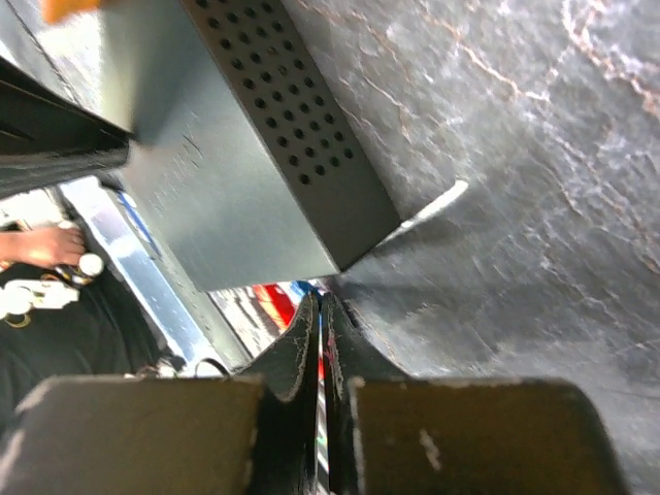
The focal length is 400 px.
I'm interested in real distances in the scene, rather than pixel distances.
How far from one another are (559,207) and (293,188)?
0.055 metres

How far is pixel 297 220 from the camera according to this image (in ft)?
0.322

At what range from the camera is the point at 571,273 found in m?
0.080

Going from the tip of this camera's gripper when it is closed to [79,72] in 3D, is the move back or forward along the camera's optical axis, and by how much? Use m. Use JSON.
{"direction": "forward", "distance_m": 0.124}

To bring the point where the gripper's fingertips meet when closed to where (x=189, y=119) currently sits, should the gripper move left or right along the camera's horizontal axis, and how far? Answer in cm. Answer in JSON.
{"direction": "left", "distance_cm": 3.8}

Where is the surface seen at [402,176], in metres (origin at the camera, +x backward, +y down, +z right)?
(-0.100, -0.018, 0.019)

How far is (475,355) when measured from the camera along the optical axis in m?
0.116

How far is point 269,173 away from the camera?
0.096m

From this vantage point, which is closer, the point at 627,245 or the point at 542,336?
the point at 627,245

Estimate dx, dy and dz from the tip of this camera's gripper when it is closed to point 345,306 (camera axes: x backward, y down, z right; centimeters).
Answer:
(-1.3, 0.3, 0.9)

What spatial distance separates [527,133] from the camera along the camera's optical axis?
72 millimetres

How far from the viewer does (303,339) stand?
0.324 ft

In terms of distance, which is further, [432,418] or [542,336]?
[542,336]

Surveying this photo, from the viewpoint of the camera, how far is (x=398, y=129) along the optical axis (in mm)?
93

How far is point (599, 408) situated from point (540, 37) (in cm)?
8.2

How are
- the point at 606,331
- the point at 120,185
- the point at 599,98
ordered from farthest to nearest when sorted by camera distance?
the point at 120,185, the point at 606,331, the point at 599,98

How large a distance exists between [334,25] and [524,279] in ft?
0.234

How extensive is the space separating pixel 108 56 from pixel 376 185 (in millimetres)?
106

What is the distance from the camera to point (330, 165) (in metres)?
0.099

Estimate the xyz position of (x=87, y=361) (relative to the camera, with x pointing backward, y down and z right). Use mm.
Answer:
(-867, 245, -523)

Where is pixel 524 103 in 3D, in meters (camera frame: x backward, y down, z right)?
(-0.069, -0.025, 0.034)

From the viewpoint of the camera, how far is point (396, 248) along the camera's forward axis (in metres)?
0.117

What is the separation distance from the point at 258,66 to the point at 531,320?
0.086m

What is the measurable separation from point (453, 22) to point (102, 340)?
101.3 cm

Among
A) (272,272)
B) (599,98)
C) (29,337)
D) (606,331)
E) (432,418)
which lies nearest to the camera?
(432,418)

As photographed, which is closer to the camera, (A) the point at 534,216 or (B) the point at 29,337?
(A) the point at 534,216

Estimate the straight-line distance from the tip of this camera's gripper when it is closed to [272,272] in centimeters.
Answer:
2.8
